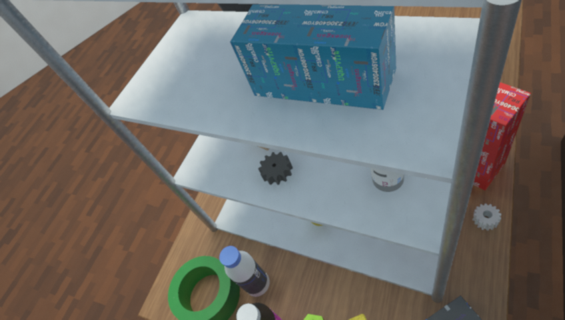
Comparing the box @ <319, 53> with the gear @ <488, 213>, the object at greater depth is the gear.
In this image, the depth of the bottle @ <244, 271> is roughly 59.3 cm.
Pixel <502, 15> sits 18.3 cm from the camera.
